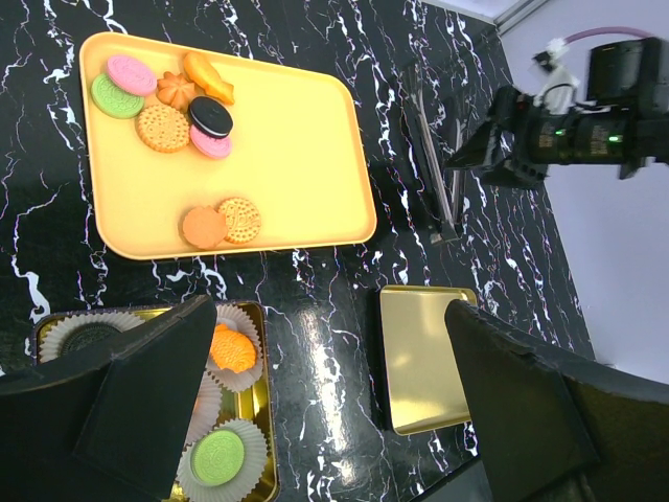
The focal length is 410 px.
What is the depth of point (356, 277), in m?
0.495
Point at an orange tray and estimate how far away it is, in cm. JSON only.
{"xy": [296, 161], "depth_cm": 47.9}
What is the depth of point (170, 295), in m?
0.375
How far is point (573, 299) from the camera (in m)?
0.758
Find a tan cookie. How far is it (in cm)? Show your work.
Position in the image: (163, 126)
Opposite edges: (138, 128), (188, 128)
Size in pixels = 188 - 138 = 50 px
Actual size ≈ 4.5 cm
Depth = focal length * actual size / size in pixels = 410 * 4.5 / 50 = 36.9 cm
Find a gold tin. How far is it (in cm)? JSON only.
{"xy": [249, 405], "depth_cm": 36.4}
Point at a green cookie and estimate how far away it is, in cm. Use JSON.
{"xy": [112, 99], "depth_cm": 37.2}
